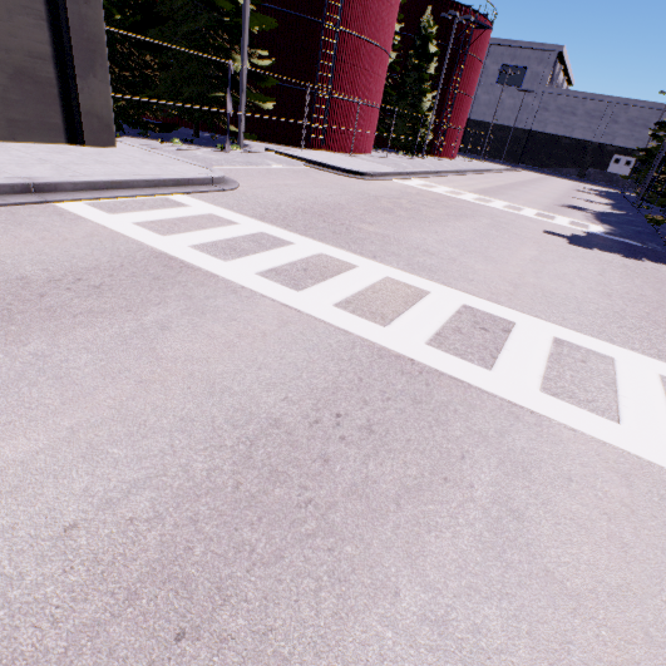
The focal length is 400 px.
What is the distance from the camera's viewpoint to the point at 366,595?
221cm

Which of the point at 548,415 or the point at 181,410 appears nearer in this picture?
the point at 181,410

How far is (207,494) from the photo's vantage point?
2.63 meters

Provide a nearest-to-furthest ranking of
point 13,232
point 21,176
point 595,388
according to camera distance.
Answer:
point 595,388 → point 13,232 → point 21,176

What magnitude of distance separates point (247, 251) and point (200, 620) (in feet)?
19.0

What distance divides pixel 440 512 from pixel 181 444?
6.39 ft

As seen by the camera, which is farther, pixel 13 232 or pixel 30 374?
pixel 13 232

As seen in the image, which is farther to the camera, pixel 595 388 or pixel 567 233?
pixel 567 233

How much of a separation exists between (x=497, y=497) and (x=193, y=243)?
5946mm

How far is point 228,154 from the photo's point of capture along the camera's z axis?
16353 mm

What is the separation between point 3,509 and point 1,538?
201 mm

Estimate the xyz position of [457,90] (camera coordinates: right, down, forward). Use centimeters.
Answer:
(1214, -2347, 3950)

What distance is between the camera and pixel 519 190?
27033 mm

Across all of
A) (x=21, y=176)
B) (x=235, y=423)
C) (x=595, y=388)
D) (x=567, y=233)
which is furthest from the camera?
(x=567, y=233)

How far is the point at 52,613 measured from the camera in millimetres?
1927

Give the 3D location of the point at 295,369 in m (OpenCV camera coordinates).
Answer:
(-0.37, 0.37, 4.07)

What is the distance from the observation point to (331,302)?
5664 millimetres

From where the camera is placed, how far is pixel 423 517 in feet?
8.93

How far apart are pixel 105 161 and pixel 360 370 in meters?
9.65

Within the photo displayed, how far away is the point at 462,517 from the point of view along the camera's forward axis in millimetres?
2769

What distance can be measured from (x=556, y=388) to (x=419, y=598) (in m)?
3.27

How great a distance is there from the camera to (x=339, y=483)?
9.43 ft

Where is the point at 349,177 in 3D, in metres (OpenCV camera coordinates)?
(0.74, -6.68, 17.54)
